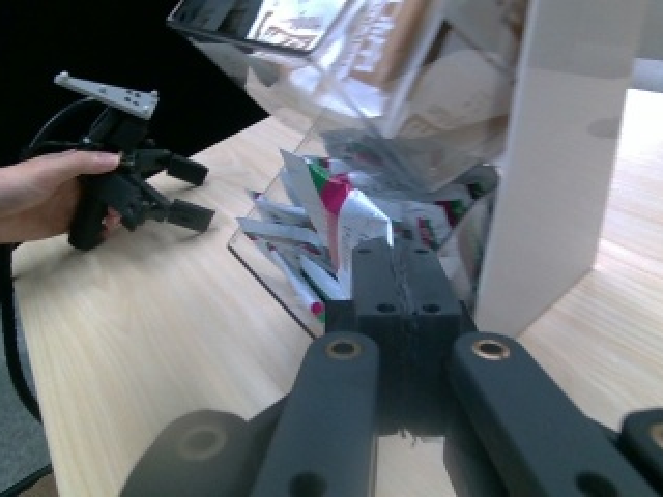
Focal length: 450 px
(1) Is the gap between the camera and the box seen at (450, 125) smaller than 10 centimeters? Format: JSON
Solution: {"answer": false}
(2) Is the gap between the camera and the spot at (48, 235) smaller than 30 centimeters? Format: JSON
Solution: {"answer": false}
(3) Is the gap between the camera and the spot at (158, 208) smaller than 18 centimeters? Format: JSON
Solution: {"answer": false}
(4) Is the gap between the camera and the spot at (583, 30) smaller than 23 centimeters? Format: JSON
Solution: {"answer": true}
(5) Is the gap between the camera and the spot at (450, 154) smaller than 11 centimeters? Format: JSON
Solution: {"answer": false}
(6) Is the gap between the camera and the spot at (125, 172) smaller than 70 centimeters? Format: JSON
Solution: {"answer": true}
